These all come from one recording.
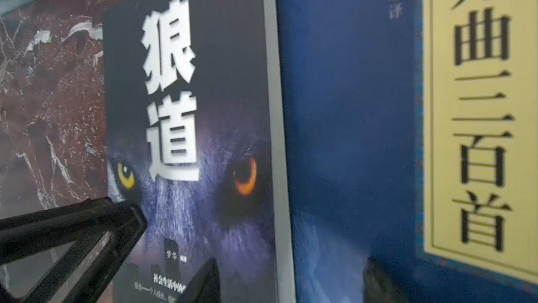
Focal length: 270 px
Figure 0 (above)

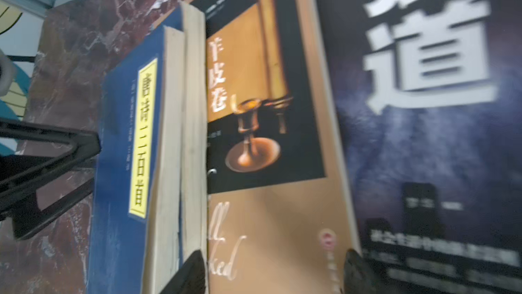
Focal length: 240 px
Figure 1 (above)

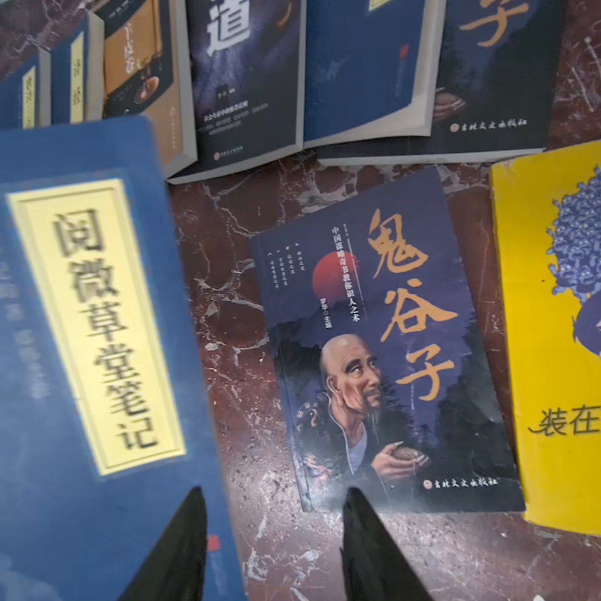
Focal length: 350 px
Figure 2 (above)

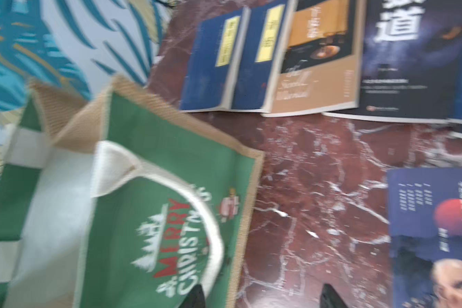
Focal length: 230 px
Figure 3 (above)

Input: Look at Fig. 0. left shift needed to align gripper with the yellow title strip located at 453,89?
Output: no
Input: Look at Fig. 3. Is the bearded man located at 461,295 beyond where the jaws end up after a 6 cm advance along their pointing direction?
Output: yes
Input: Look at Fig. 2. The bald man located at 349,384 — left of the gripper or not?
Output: no
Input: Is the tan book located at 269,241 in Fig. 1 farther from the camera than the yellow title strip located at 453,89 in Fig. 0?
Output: yes
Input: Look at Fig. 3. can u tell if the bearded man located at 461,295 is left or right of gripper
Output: right
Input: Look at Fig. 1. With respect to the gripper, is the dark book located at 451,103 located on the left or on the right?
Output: right
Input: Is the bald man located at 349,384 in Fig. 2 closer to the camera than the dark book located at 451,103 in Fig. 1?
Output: no
